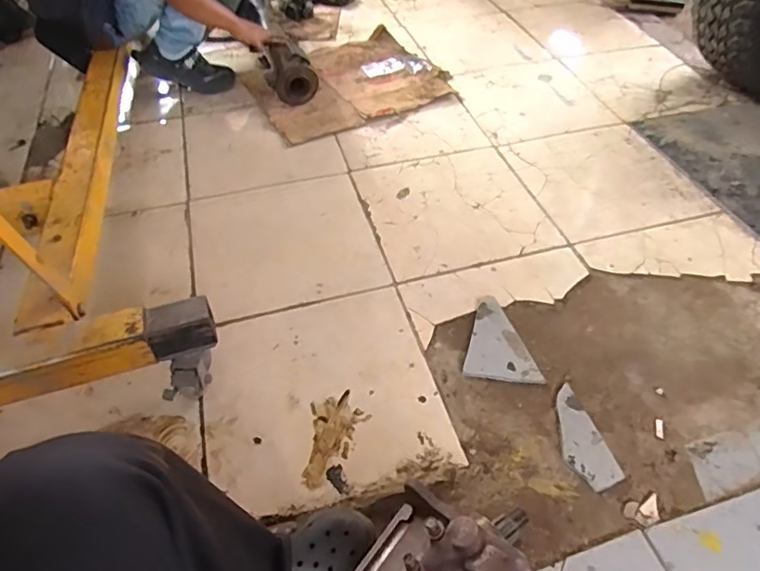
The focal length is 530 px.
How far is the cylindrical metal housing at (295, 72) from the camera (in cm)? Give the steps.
Endpoints: (266, 42), (309, 101)
Physical span ≈ 21.7 cm
Span in pixels = √((309 − 266)² + (101 − 42)²) = 73 px
Depth = focal length × physical span ÷ span in pixels = 530 × 21.7 ÷ 73 = 157.5 cm
